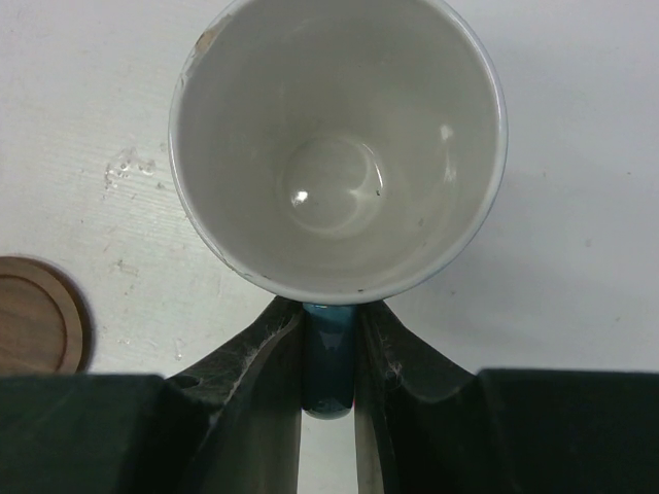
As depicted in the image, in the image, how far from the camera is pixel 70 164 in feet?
0.83

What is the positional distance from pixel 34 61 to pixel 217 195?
215 mm

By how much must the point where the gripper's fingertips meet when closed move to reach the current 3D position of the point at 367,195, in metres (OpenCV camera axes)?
(0.013, -0.036, 0.006)

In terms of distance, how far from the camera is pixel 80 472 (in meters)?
0.03

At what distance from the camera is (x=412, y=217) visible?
0.451ft

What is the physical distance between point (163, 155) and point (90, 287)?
0.276 ft

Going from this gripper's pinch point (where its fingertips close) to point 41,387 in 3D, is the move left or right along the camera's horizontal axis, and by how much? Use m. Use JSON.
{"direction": "left", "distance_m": 0.021}

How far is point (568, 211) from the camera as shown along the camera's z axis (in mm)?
248

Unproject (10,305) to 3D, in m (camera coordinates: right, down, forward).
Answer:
(-0.174, 0.032, 0.245)

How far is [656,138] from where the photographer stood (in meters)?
0.25

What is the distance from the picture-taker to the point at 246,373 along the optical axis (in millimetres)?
79

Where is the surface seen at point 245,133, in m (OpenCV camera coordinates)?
(-0.024, -0.033, 0.129)

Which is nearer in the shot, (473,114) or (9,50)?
(473,114)

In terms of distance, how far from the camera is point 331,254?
0.14 meters

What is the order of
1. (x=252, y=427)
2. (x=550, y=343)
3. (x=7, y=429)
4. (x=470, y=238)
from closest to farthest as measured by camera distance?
(x=7, y=429)
(x=252, y=427)
(x=470, y=238)
(x=550, y=343)

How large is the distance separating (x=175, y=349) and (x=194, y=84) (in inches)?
7.11

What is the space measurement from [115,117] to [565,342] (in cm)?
28.3

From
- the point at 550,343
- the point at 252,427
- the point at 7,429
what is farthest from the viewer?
the point at 550,343

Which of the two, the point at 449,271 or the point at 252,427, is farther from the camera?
the point at 449,271

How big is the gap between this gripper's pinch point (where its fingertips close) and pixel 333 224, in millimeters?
26

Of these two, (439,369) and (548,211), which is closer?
(439,369)

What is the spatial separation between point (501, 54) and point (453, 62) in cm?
16.5

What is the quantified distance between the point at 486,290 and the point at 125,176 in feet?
0.70

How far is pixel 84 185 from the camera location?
0.25 m

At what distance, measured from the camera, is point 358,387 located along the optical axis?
0.12 meters

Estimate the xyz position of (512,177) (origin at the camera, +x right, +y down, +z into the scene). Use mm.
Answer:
(103, -39, 249)

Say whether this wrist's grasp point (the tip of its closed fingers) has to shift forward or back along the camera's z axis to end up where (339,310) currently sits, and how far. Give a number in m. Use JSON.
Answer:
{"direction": "back", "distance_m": 0.028}
